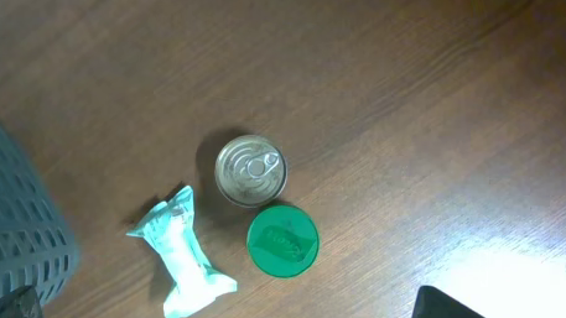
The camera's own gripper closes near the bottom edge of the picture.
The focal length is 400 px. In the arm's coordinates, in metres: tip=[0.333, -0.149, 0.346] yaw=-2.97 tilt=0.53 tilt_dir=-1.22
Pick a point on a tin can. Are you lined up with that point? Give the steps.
Tin can: pixel (250, 161)
Spot straight below the gripper: (261, 226)
Gap right in the image ≈ -0.013 m
Gap up in the image ≈ 0.064 m
Image right, in the arm's axes = (cos(yaw), sin(yaw)) = (cos(-2.97), sin(-2.97)) = (-0.985, -0.171)
Image up, in the arm's axes = (-sin(yaw), cos(yaw)) = (0.171, -0.985)
Move = gap right × image right + gap up × image up = -0.013 × (-0.985, -0.171) + 0.064 × (0.171, -0.985) = (0.024, -0.061) m
New position = tip + move = (0.333, -0.149) + (0.024, -0.061) = (0.357, -0.210) m
Distance to move = √(0.024² + (-0.061)²) = 0.066 m
Lined up (within 0.02 m)? 0.066 ≥ 0.02, so no
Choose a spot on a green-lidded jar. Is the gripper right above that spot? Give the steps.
Green-lidded jar: pixel (284, 240)
Spot straight below the gripper: (261, 226)
Gap right in the image ≈ 0.020 m
Gap up in the image ≈ -0.013 m
Image right, in the arm's axes = (cos(yaw), sin(yaw)) = (cos(-2.97), sin(-2.97)) = (-0.985, -0.171)
Image up, in the arm's axes = (-sin(yaw), cos(yaw)) = (0.171, -0.985)
Move = gap right × image right + gap up × image up = 0.020 × (-0.985, -0.171) + (-0.013) × (0.171, -0.985) = (-0.022, 0.009) m
New position = tip + move = (0.333, -0.149) + (-0.022, 0.009) = (0.311, -0.140) m
Distance to move = √((-0.022)² + 0.009²) = 0.024 m
Lined up (within 0.02 m)? 0.024 ≥ 0.02, so no
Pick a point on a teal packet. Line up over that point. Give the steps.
Teal packet: pixel (165, 229)
Spot straight below the gripper: (261, 226)
Gap right in the image ≈ -0.102 m
Gap up in the image ≈ -0.008 m
Image right, in the arm's axes = (cos(yaw), sin(yaw)) = (cos(-2.97), sin(-2.97)) = (-0.985, -0.171)
Image up, in the arm's axes = (-sin(yaw), cos(yaw)) = (0.171, -0.985)
Move = gap right × image right + gap up × image up = -0.102 × (-0.985, -0.171) + (-0.008) × (0.171, -0.985) = (0.099, 0.025) m
New position = tip + move = (0.333, -0.149) + (0.099, 0.025) = (0.432, -0.124) m
Distance to move = √(0.099² + 0.025²) = 0.102 m
Already lined up (within 0.02 m)? 0.102 ≥ 0.02, so no
